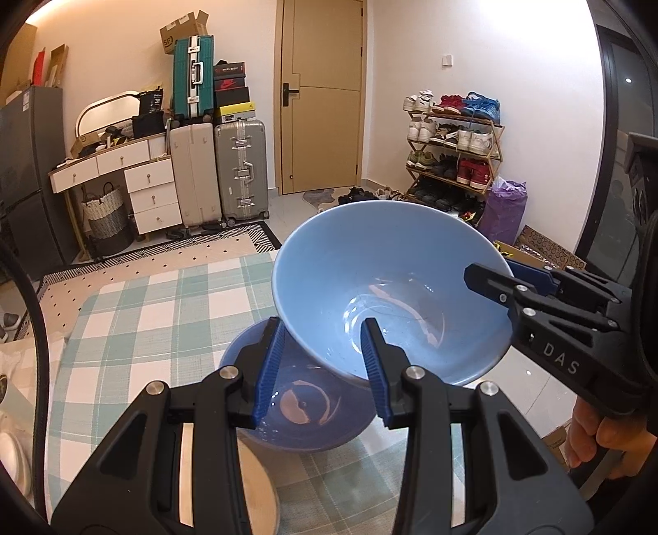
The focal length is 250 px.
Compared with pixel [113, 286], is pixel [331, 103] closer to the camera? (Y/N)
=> N
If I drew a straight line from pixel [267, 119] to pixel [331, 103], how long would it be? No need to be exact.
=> Approx. 0.8 meters
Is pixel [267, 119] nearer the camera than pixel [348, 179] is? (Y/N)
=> Y
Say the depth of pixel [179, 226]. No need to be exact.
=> Approx. 2.1 meters
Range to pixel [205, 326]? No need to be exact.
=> Approx. 0.5 meters
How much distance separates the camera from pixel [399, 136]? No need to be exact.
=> Approx. 2.7 meters
